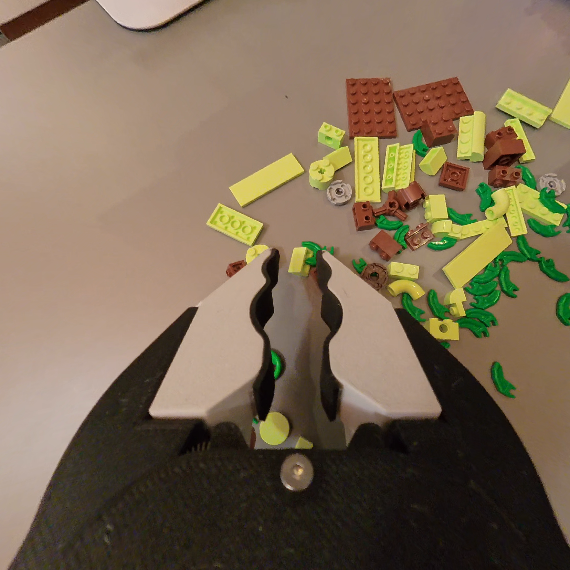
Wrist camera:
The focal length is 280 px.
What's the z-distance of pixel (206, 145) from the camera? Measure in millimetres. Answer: 195 mm.
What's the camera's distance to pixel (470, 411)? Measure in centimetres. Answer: 6.2 cm.
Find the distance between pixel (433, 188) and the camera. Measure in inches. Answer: 6.9 in.
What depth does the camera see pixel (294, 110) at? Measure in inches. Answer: 7.7 in.
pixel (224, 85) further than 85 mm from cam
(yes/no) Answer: Yes.
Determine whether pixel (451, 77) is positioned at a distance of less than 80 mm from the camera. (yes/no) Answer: No.
